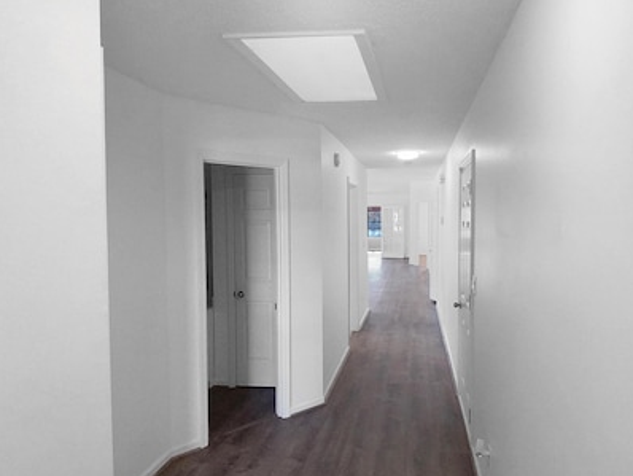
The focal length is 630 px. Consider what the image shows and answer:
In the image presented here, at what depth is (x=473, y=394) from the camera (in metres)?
4.17

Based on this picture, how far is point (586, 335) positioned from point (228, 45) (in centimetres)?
211

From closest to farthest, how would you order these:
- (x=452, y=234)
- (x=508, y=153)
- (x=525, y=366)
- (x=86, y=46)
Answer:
1. (x=86, y=46)
2. (x=525, y=366)
3. (x=508, y=153)
4. (x=452, y=234)

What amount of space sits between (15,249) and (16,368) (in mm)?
205

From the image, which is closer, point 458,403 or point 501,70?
point 501,70

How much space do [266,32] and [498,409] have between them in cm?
200

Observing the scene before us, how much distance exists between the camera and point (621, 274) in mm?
1287

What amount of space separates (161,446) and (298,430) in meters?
1.14

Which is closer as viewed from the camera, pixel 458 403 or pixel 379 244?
pixel 458 403

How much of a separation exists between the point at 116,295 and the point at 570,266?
96.9 inches

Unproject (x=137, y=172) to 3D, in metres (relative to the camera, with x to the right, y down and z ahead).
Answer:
(-1.04, -0.37, 3.70)

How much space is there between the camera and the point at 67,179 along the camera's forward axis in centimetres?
124

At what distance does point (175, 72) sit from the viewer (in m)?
3.50

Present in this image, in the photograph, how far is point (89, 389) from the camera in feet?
4.24

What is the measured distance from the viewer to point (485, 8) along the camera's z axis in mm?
2581

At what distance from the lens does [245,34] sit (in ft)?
9.23

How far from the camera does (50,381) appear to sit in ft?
3.80

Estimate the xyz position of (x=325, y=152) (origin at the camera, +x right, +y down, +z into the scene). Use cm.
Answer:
(7, -74, 559)

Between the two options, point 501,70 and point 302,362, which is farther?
point 302,362

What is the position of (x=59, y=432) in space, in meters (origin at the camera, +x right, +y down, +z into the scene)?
(-0.49, 0.37, 1.18)

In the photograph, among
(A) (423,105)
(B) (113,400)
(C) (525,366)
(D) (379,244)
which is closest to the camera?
(C) (525,366)

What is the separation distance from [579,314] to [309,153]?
12.2 ft

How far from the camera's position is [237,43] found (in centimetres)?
294
